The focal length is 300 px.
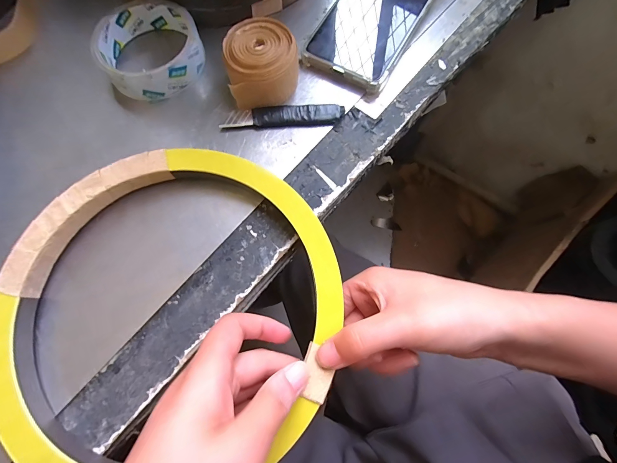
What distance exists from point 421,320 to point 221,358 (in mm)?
114

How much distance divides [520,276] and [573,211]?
222 millimetres

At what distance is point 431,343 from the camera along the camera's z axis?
0.172 metres

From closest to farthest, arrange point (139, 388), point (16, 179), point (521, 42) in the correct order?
1. point (139, 388)
2. point (16, 179)
3. point (521, 42)

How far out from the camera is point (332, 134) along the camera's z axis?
25.2 cm

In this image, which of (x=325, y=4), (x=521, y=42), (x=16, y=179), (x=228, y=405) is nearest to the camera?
(x=228, y=405)

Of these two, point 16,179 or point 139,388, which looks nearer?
point 139,388

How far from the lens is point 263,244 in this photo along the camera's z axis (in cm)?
22.4

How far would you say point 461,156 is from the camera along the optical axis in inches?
37.78

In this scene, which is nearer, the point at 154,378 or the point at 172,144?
the point at 154,378

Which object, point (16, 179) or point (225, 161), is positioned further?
point (16, 179)

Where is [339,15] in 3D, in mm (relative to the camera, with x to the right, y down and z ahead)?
(94, -646, 893)

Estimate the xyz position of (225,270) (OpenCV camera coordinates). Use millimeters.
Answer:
(-61, 29, 219)

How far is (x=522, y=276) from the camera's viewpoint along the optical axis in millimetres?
614

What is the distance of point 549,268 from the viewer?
0.586 metres

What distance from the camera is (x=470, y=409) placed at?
308mm

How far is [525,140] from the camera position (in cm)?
80.7

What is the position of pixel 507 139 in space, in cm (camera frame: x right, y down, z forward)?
(55.8, -25.9, 83.6)

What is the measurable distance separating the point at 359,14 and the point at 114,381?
3.307 ft

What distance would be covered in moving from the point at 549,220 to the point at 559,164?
0.617 feet

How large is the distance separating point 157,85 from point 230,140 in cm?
8.2

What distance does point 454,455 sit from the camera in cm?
28.5

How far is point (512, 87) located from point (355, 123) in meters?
0.676
